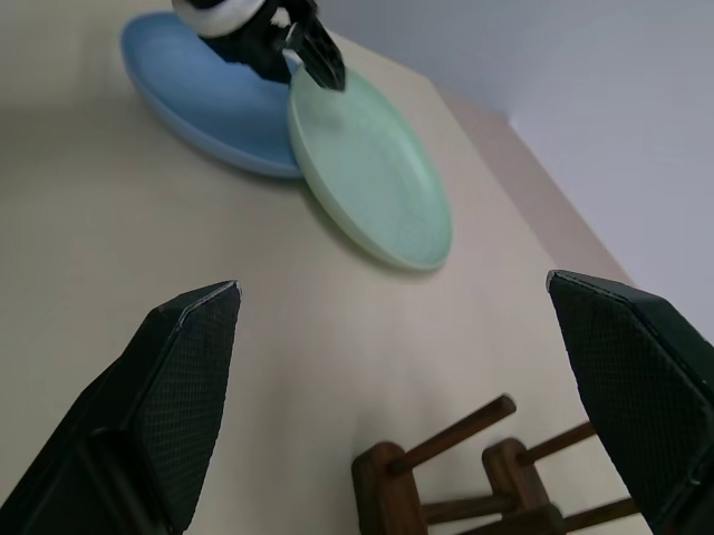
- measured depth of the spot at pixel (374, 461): 211 millimetres
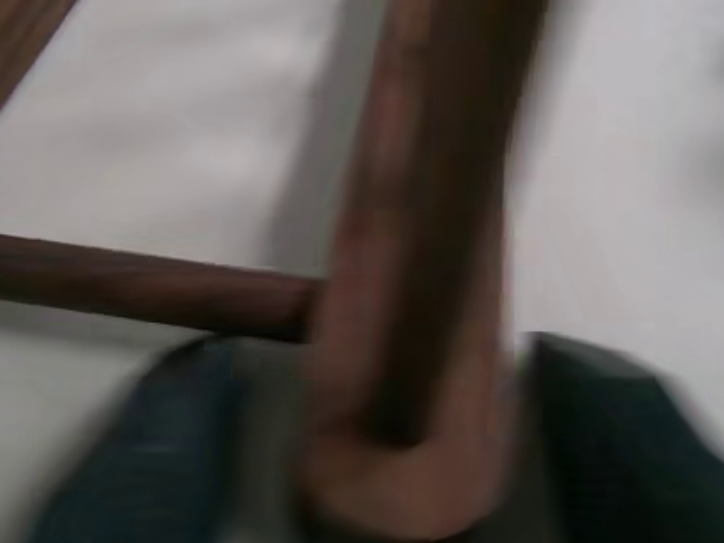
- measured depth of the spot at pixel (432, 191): 61 millimetres
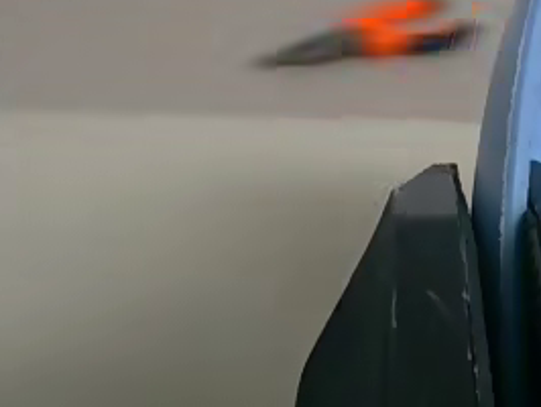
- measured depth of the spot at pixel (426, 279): 71 millimetres
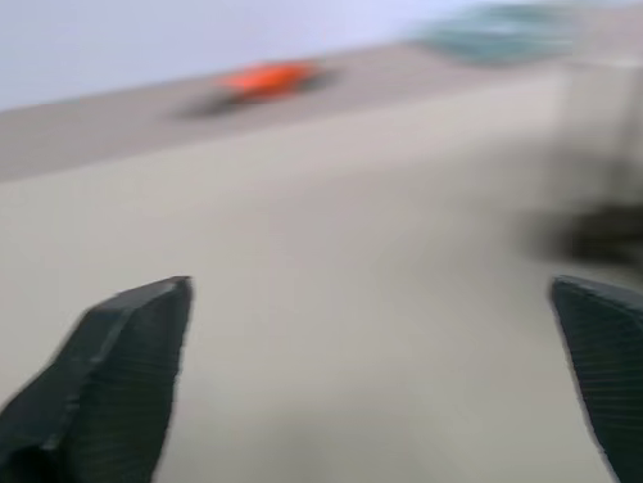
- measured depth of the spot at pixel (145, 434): 74 millimetres
